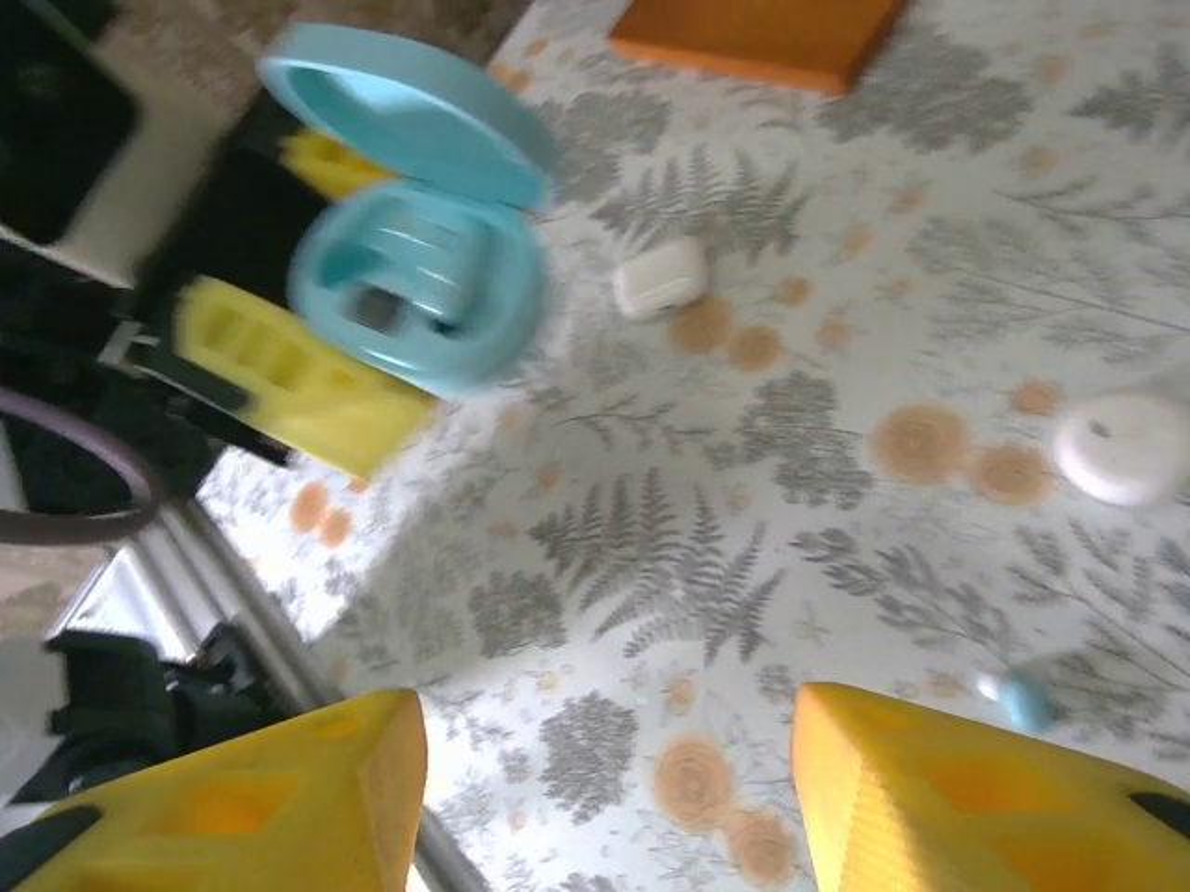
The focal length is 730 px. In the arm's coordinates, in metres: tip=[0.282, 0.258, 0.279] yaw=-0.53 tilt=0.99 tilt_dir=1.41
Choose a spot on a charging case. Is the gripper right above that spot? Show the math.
Charging case: pixel (419, 274)
Going straight down, the gripper lands at: (912, 772)
Gap right in the picture ≈ -0.036 m
Gap up in the picture ≈ 0.082 m
Picture right, in the arm's axes = (cos(yaw), sin(yaw)) = (cos(-0.53), sin(-0.53)) = (0.863, -0.506)
Picture up, in the arm's axes = (-sin(yaw), cos(yaw)) = (0.506, 0.863)
Move = gap right · picture right + gap up · picture up = -0.036 · (0.863, -0.506) + 0.082 · (0.506, 0.863) = (0.010, 0.089) m
Goal = tip + move = (0.282, 0.258) + (0.010, 0.089) = (0.292, 0.347) m
Length of the move = √(0.010² + 0.089²) = 0.090 m
Lined up (within 0.02 m)? 0.090 ≥ 0.02, so no
